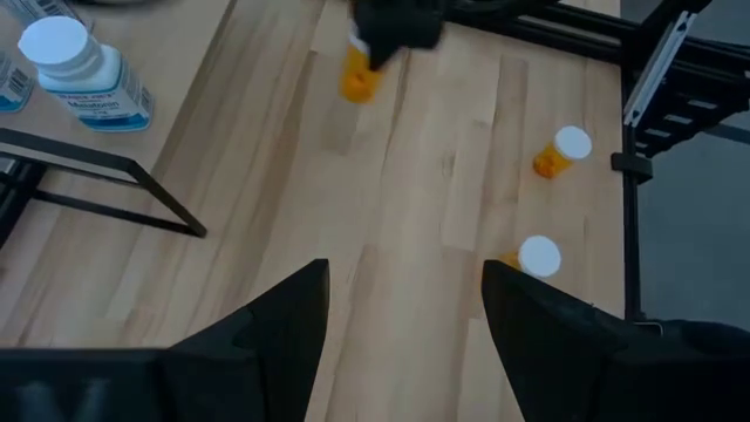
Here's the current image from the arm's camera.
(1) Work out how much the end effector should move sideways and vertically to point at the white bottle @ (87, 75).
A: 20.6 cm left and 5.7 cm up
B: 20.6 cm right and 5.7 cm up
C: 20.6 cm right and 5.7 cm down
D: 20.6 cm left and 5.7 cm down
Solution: A
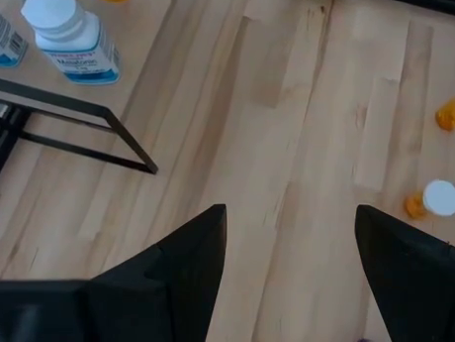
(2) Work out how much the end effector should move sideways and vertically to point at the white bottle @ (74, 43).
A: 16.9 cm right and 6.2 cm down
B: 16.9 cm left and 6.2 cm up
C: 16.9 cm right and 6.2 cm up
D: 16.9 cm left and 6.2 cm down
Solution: B
